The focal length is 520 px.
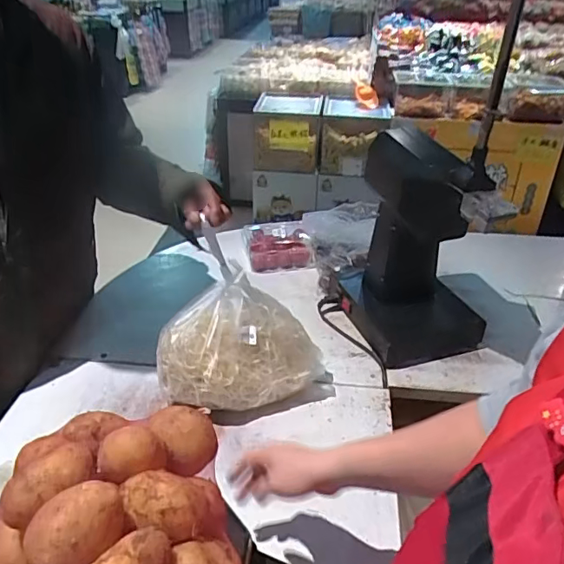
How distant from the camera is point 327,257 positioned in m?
1.176

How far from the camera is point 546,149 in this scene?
2306 mm

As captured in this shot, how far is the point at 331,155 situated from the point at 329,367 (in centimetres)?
177.8

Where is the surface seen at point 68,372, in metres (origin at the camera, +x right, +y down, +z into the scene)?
(-0.381, 0.162, 0.927)

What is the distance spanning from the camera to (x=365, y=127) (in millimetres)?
2476

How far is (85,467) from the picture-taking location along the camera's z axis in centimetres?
42.4

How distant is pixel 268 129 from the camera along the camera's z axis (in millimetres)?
2632

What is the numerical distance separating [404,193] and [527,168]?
1.718 meters

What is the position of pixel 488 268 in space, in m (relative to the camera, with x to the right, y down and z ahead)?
(0.496, -0.032, 1.249)

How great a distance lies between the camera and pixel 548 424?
0.847ft

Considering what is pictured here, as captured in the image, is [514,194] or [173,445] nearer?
[173,445]

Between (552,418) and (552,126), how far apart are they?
97.69 inches

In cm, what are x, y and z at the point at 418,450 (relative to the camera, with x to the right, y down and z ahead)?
(14.1, 17.4, 53.5)

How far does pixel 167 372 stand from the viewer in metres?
0.829

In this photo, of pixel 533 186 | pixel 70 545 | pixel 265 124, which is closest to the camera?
pixel 70 545

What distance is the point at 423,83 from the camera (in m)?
2.310

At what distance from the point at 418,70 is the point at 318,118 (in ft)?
1.614

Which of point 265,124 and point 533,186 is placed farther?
point 265,124

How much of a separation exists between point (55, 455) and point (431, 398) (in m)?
0.674

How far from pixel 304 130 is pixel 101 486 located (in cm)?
236.5

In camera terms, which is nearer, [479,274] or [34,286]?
[34,286]

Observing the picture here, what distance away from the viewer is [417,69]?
233.5cm

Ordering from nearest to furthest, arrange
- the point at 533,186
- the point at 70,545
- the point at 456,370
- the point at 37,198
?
the point at 70,545
the point at 37,198
the point at 456,370
the point at 533,186
